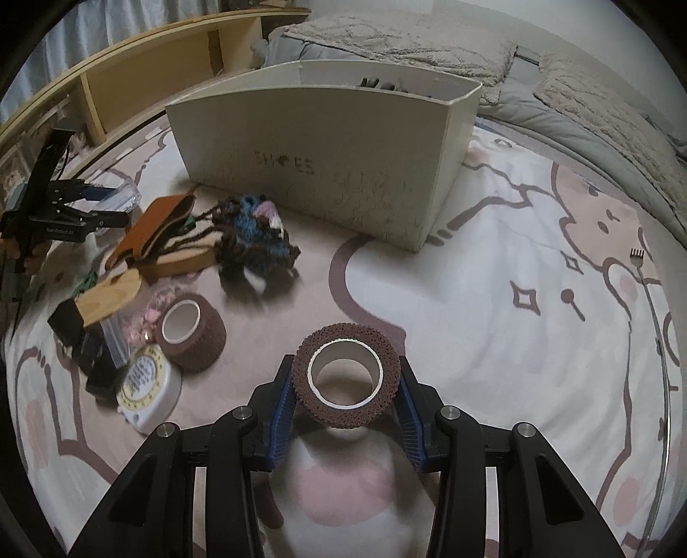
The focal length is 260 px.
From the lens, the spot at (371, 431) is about 12 centimetres away.
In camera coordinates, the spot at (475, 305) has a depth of 17 centimetres.
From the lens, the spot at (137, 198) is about 22 centimetres away.
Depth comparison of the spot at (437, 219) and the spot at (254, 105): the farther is the spot at (437, 219).
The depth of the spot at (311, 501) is 10 centimetres.
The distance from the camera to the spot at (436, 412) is 8 centimetres.
